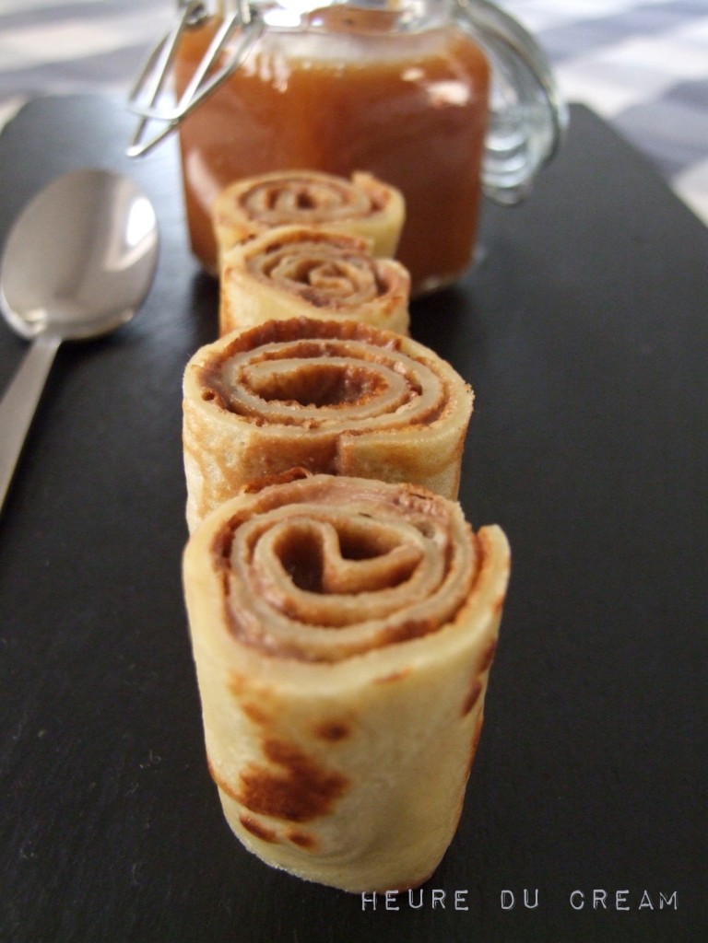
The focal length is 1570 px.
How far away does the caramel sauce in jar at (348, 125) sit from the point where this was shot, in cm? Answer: Approximately 32 cm.
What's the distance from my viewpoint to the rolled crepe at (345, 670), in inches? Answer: 7 in from the camera.
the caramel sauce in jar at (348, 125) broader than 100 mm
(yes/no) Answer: no
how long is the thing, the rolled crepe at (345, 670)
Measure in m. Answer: Estimated 0.05 m.
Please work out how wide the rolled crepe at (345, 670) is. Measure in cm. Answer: I'd say 4 cm.
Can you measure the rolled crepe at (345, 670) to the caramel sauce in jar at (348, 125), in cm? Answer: Looks like 16 cm.
